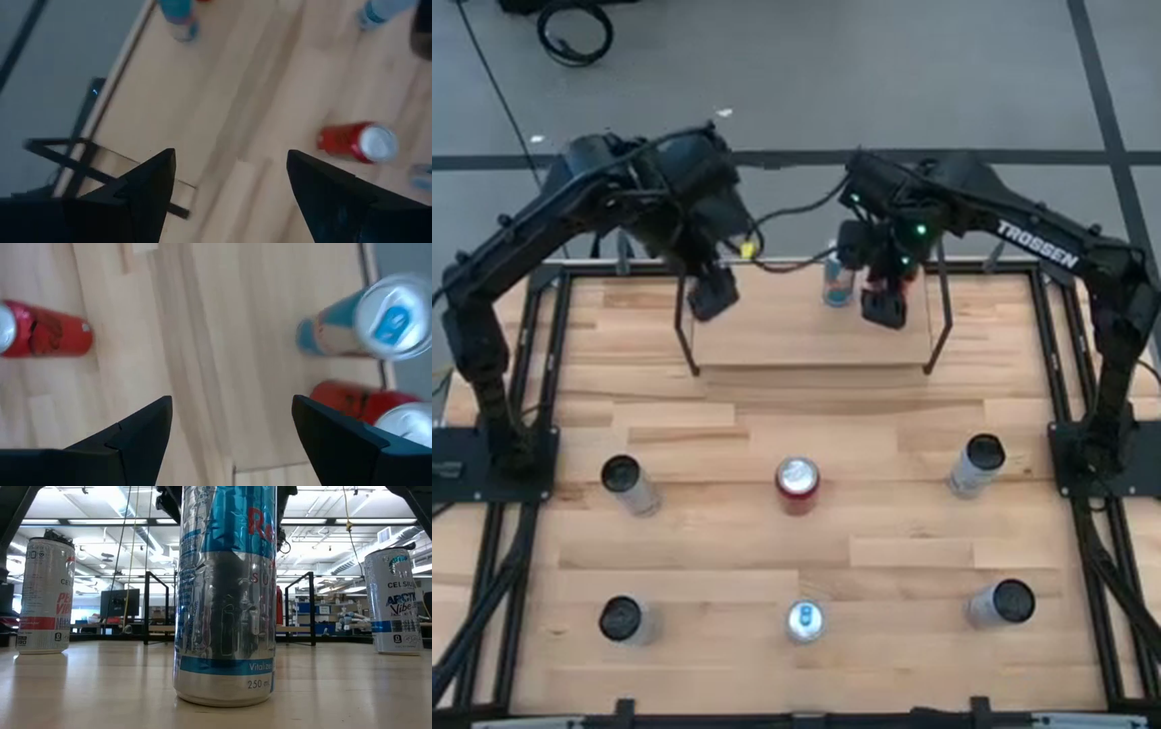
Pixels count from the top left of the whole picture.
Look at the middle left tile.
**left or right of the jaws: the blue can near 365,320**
Right

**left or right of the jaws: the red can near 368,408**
Right

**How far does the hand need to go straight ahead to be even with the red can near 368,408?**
Roughly 4.6cm

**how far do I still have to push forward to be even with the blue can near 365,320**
Roughly 4.5cm

